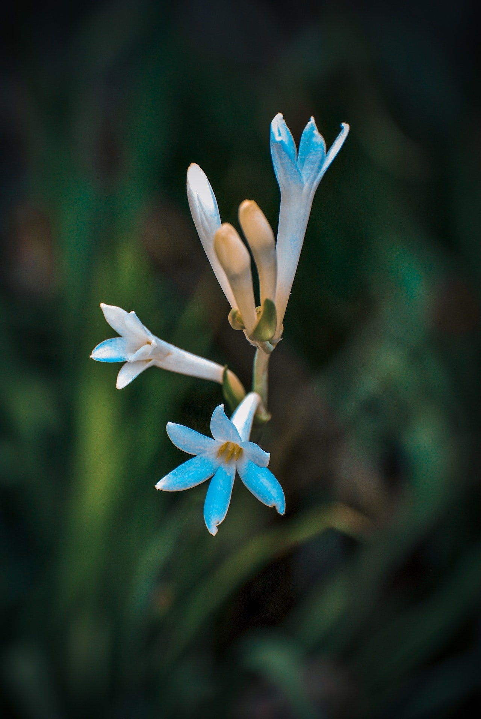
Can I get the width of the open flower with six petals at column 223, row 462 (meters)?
0.031 meters
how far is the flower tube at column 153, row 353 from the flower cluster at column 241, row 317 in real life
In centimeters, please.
2.7 centimeters
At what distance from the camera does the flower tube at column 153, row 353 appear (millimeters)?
204 millimeters
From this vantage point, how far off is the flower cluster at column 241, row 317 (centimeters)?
20.4 centimeters
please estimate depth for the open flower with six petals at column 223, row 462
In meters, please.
0.191 meters
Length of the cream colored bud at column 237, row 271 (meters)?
0.029 meters
